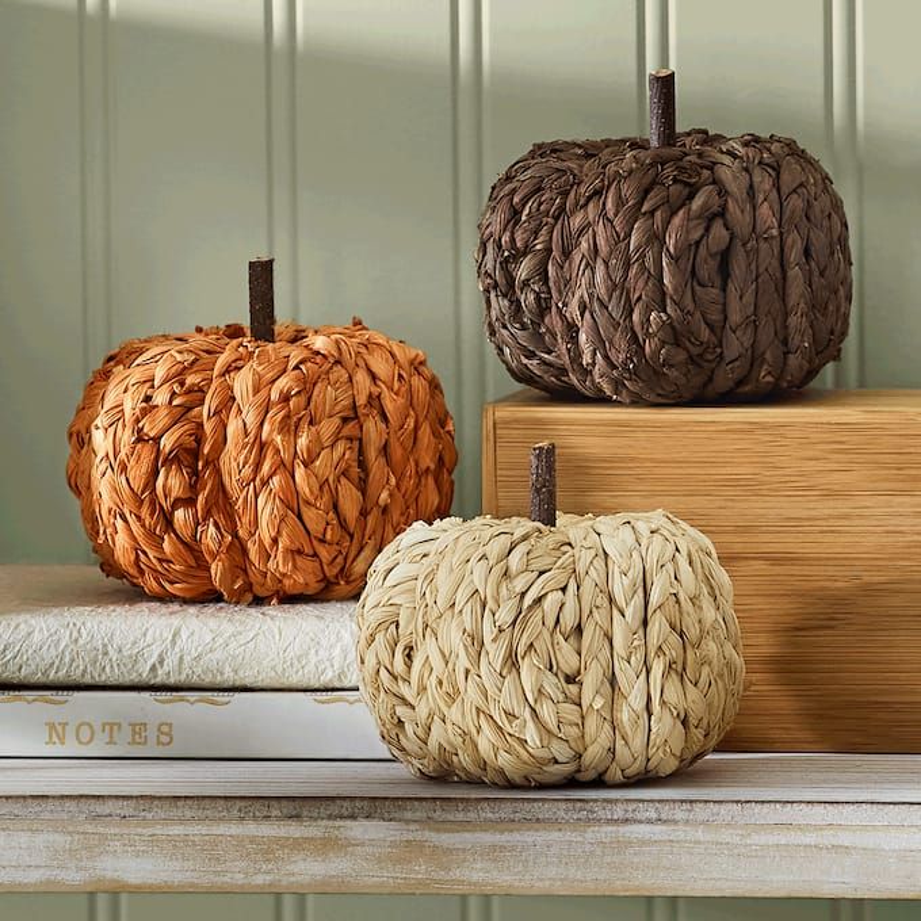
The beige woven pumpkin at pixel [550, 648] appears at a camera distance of 656 mm.
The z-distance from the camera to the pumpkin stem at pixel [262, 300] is 763 mm.
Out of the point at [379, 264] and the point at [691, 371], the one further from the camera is the point at [379, 264].
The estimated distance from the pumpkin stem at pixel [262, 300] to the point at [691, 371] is 154 mm.
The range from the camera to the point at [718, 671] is 669 mm.
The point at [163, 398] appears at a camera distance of 740 mm.
